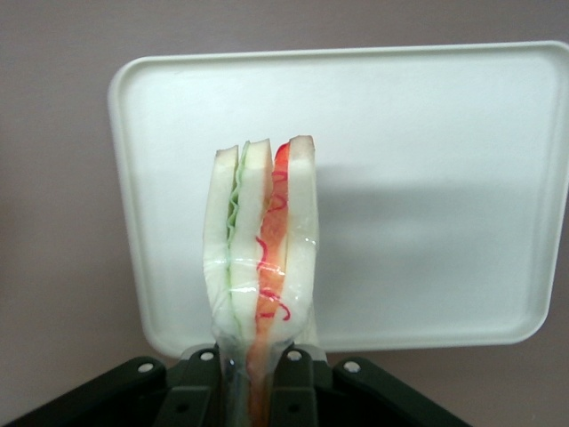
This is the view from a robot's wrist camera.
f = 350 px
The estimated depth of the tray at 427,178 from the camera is 29.8 cm.
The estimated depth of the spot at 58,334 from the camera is 33.6 cm.
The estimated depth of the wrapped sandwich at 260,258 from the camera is 13.1 cm.
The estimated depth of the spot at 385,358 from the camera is 34.1 cm.
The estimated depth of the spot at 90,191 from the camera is 30.3 cm.
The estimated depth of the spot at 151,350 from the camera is 34.0 cm.
